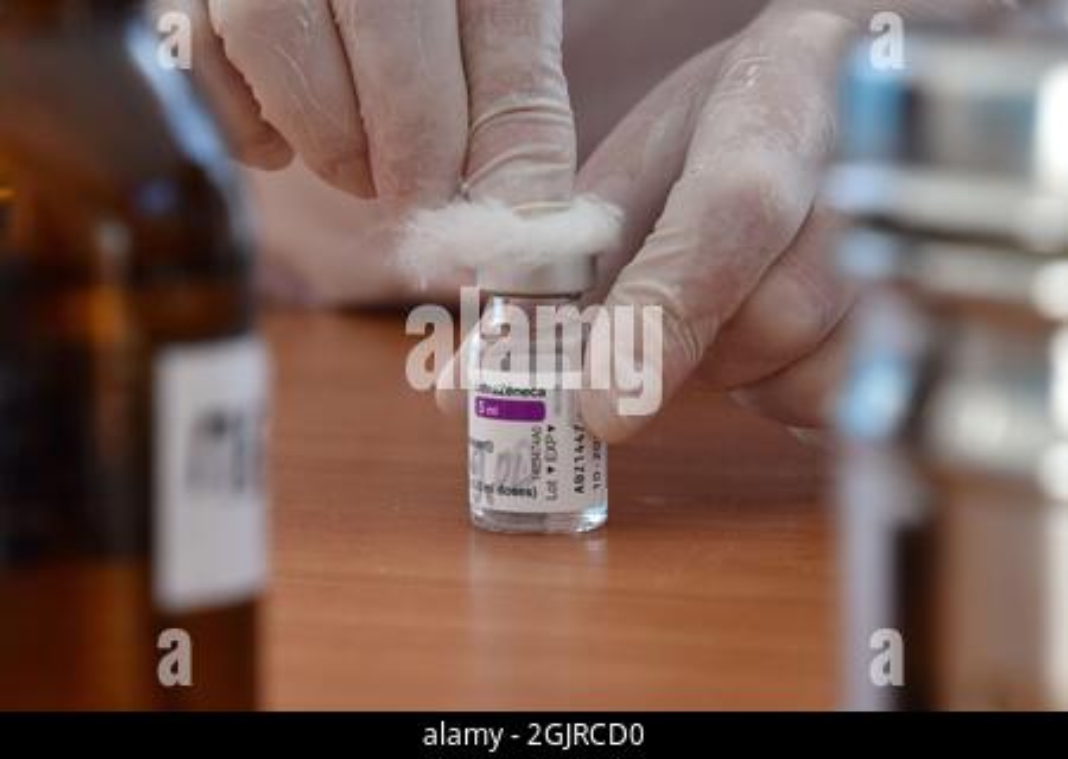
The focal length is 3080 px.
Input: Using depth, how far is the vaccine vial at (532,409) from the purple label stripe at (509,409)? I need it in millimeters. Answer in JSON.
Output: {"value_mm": 4}
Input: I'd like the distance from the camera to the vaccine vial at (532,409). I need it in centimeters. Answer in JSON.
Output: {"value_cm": 51.3}
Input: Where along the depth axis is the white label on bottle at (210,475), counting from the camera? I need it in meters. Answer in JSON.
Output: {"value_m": 0.365}
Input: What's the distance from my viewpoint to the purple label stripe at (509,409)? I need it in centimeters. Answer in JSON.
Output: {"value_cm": 51.3}
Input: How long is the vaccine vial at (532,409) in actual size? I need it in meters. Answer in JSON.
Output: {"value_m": 0.043}
